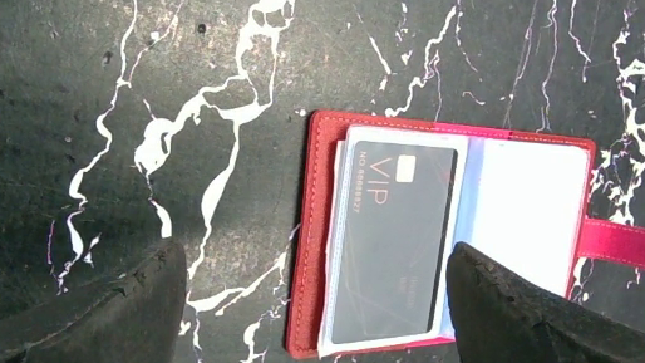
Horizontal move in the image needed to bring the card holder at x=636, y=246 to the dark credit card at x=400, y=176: left.
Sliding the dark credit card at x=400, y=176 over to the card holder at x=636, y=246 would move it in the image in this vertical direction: down.
